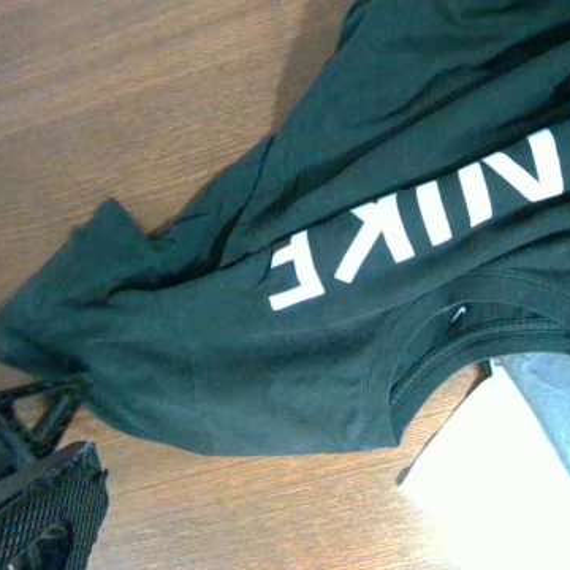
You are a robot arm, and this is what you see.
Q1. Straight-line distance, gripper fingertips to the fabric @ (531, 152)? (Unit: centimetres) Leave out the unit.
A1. 33.7

